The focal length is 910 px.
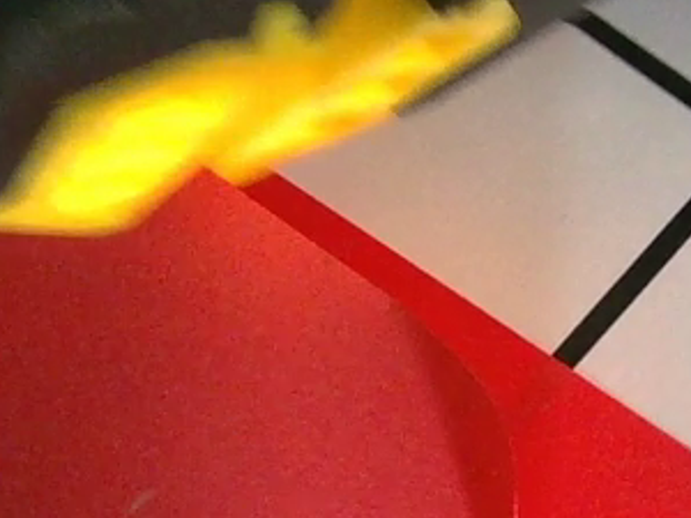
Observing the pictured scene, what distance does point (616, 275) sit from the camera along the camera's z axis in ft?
0.447

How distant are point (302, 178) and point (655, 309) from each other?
64mm

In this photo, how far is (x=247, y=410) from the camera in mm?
152

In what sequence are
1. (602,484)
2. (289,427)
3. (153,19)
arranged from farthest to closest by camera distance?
1. (289,427)
2. (602,484)
3. (153,19)

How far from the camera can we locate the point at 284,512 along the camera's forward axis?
0.477 ft

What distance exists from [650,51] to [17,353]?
120mm

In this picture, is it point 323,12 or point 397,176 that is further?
point 397,176

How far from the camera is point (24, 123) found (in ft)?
0.230

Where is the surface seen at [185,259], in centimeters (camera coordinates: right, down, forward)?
(-2.7, 0.0, 16.4)

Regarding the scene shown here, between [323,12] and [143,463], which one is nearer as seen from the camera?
[323,12]

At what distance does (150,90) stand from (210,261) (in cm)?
9.0

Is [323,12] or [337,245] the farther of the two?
[337,245]

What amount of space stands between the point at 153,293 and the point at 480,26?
91mm

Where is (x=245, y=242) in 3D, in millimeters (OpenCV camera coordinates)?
(-16, -2, 160)

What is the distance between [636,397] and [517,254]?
30mm

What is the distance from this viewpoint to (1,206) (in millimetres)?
88

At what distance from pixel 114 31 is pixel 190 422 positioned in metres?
0.102

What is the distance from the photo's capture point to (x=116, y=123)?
0.077 m

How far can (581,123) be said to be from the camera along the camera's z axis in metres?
0.145

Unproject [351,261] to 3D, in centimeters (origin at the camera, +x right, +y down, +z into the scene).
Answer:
(0.1, 0.1, 15.2)

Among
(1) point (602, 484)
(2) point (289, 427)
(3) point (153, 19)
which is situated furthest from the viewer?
(2) point (289, 427)

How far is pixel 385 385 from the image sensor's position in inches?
5.71

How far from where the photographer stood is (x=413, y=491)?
139mm
